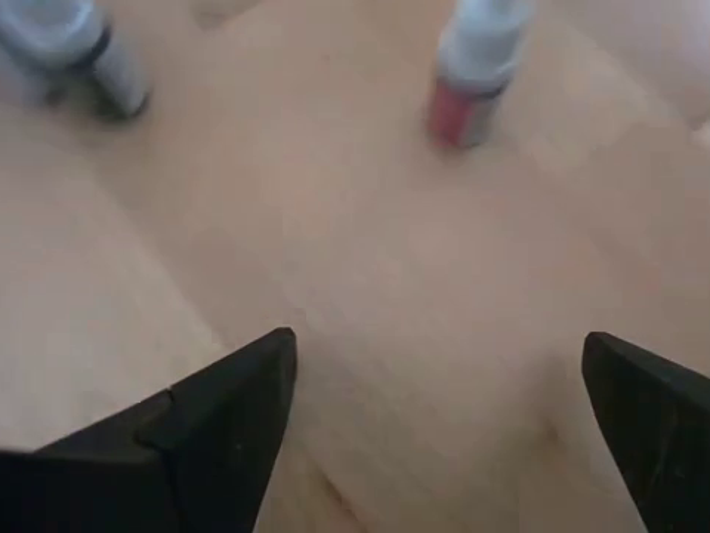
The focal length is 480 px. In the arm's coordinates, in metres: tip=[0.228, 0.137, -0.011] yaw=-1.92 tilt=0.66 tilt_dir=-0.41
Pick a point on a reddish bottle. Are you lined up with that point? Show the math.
Reddish bottle: pixel (468, 74)
Going straight down, the gripper lands at: (442, 348)
Gap right in the picture ≈ 0.003 m
Gap up in the picture ≈ 0.054 m
Picture right, in the arm's axes = (cos(yaw), sin(yaw)) = (cos(-1.92), sin(-1.92)) = (-0.342, -0.940)
Picture up, in the arm's axes = (-sin(yaw), cos(yaw)) = (0.940, -0.342)
Move = gap right × picture right + gap up × picture up = 0.003 × (-0.342, -0.940) + 0.054 × (0.940, -0.342) = (0.050, -0.021) m
New position = tip + move = (0.228, 0.137) + (0.050, -0.021) = (0.278, 0.116) m
Distance to move = √(0.050² + (-0.021)²) = 0.054 m
Lined up (within 0.02 m)? 0.054 ≥ 0.02, so no
